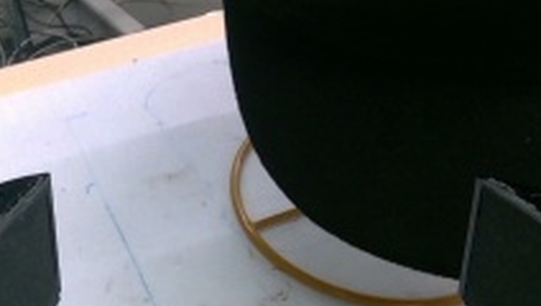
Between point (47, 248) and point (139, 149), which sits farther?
point (139, 149)

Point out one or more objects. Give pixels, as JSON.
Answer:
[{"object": "cap", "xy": [481, 29]}]

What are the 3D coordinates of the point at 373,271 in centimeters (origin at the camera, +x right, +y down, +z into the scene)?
(4.9, 5.8, 27.4)

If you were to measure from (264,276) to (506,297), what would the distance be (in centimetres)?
18.3

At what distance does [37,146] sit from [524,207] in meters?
0.306

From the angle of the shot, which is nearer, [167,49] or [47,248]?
[47,248]

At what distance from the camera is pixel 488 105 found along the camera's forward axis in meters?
0.161

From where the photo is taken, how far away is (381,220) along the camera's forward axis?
17.5 cm

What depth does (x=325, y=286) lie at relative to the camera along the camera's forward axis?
0.857 ft

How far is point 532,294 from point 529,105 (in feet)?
0.280

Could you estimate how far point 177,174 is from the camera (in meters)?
0.320

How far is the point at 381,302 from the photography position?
0.257 m

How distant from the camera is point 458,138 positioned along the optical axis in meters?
0.165

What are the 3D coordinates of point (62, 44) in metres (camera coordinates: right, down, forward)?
(-0.638, -0.332, 1.651)

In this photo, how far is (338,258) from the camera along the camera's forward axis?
27.9 centimetres

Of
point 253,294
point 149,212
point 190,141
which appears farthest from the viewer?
point 190,141

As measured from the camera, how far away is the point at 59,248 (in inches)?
10.86

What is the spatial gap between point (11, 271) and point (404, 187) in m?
0.122
